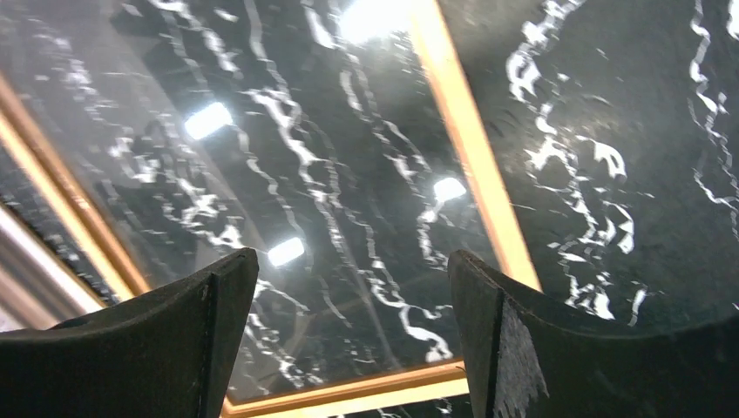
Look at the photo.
For this photo, is the spot at (190, 265) or the spot at (599, 310) closer to the camera? Answer: The spot at (599, 310).
For this photo, is the spot at (672, 293) or the spot at (81, 240) closer to the camera? Answer: The spot at (672, 293).
For this photo, is the spot at (431, 336) or the spot at (710, 83) closer to the camera? Answer: The spot at (710, 83).
